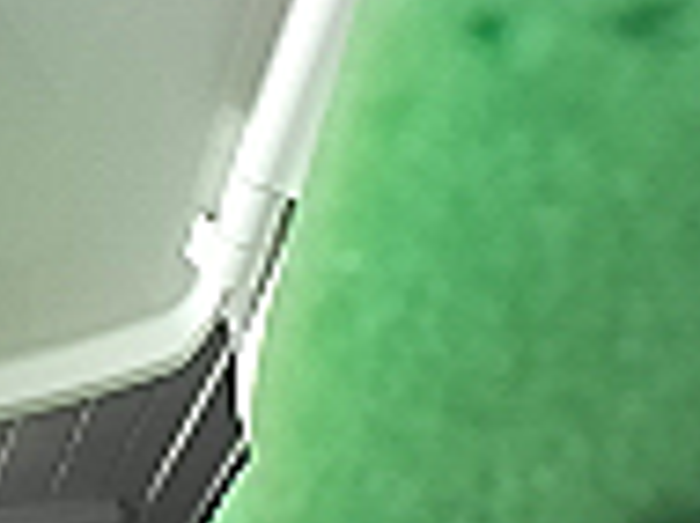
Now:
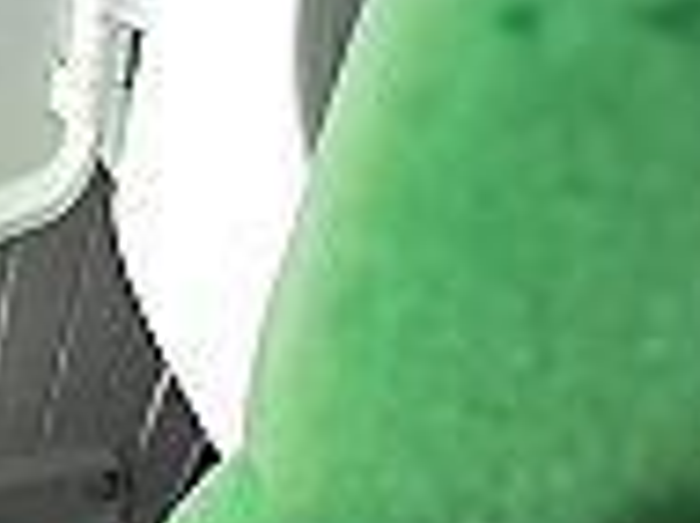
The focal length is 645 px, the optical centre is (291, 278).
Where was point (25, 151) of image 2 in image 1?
[150, 291]
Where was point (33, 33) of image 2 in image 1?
[171, 172]
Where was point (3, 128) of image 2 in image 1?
[131, 267]
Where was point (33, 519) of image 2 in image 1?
out of view
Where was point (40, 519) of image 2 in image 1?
out of view
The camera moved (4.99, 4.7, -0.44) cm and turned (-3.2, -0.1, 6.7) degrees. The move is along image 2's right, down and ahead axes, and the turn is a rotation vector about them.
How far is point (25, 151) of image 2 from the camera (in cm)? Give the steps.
In image 1: (150, 291)
Lens distortion: small
With the camera's turn undone = (150, 291) rotated by (3.2, 0.1, -6.7) degrees = (152, 271)
Parallax in x = 152 - 25 = 127 px
Pixels from centre = 152 - 291 = -139 px
Depth = (focal length * move right - pixels from centre * move ahead) / parallax = (645 * 4.99 - (-139) * (-0.44)) / 127 = (3218.55 - 61.16) / 127 = 3157.39 / 127 = 24.9 cm
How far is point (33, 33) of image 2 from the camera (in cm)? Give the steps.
In image 1: (171, 172)
Lens distortion: small
With the camera's turn undone = (171, 172) rotated by (3.2, 0.1, -6.7) degrees = (157, 150)
Parallax in x = 157 - 33 = 124 px
Pixels from centre = 157 - 291 = -134 px
Depth = (focal length * move right - pixels from centre * move ahead) / parallax = (645 * 4.99 - (-134) * (-0.44)) / 124 = (3218.55 - 58.96) / 124 = 3159.59 / 124 = 25.5 cm
